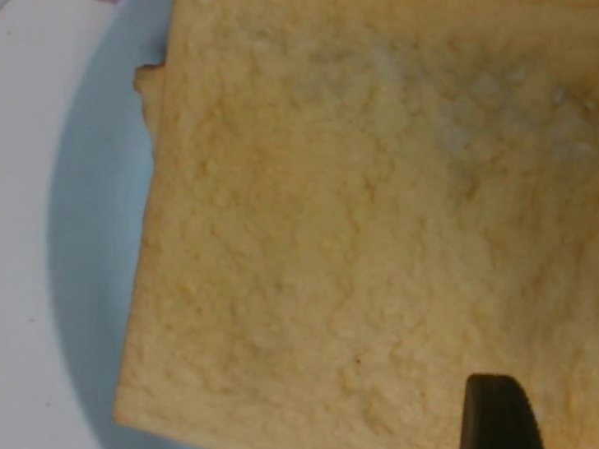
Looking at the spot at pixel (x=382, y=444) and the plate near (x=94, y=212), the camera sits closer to the spot at pixel (x=382, y=444).
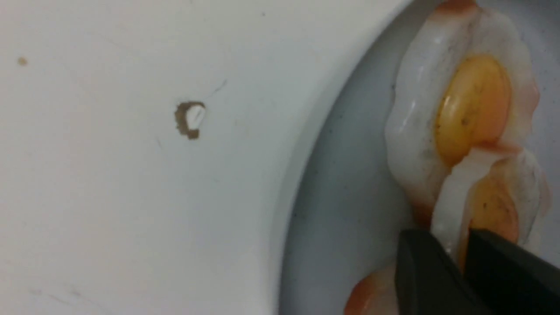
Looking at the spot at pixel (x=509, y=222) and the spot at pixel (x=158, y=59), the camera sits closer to the spot at pixel (x=158, y=59).
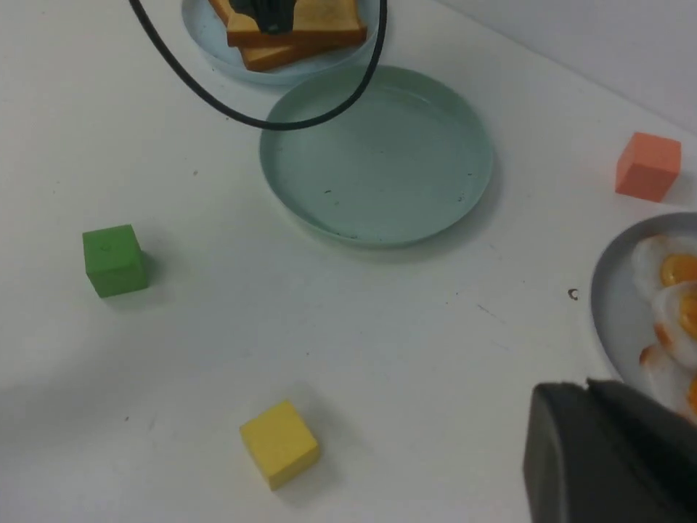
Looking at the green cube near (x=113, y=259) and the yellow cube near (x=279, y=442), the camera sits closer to the yellow cube.
